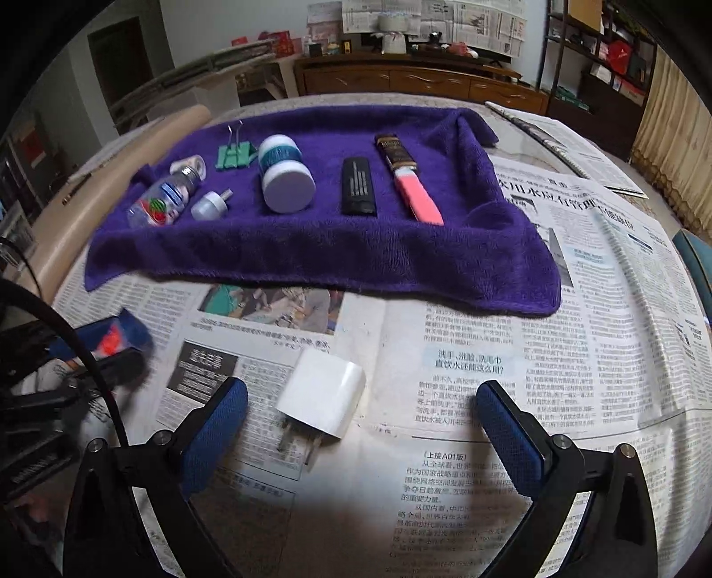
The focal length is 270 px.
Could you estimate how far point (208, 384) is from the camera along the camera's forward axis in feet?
0.40

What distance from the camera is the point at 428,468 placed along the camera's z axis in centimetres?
9.8

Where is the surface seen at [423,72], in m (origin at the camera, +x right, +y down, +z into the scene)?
(0.422, -1.557, 1.320)

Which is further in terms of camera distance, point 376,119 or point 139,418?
point 376,119

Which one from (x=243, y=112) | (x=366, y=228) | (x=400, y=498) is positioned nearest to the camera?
(x=400, y=498)

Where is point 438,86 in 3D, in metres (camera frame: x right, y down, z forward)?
(0.534, -1.490, 1.385)

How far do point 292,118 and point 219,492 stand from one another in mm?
337

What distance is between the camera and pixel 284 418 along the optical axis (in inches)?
4.45

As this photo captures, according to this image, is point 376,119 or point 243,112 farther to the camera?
point 243,112

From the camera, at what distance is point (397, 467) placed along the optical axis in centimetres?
10.0

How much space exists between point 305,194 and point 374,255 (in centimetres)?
8.0

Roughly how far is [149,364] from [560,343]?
0.791 feet

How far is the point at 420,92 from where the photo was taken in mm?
1450

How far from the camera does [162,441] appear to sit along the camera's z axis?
60 mm

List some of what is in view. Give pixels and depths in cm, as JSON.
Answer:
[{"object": "pink highlighter", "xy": [416, 194], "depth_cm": 16.8}, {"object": "white charger plug", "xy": [323, 396], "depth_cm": 9.4}, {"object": "purple towel", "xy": [312, 254], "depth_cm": 13.6}, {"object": "black stick", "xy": [359, 187], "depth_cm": 17.7}]

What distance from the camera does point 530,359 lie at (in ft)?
0.40

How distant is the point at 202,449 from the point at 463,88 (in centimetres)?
213.3

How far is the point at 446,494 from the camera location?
0.298 feet
